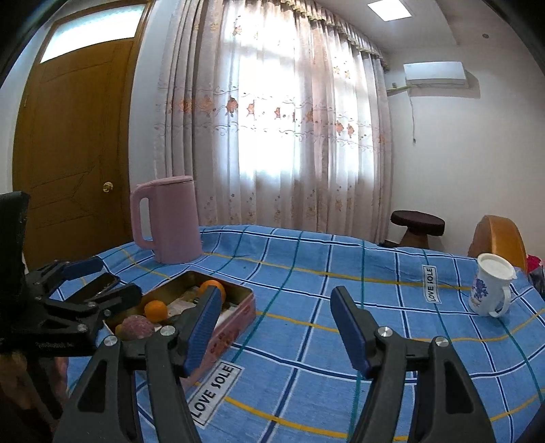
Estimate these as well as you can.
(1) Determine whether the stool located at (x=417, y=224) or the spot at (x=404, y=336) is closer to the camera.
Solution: spot at (x=404, y=336)
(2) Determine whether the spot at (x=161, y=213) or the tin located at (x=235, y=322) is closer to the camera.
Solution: tin located at (x=235, y=322)
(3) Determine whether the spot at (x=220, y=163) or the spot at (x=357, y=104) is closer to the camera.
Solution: spot at (x=220, y=163)
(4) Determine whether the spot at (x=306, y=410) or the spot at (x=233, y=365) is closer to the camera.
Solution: spot at (x=306, y=410)
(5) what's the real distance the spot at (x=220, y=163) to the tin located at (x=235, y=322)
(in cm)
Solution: 104
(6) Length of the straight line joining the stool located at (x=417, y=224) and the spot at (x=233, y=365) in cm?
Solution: 199
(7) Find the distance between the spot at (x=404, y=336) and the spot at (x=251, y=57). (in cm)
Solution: 156
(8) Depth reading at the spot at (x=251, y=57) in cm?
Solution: 101
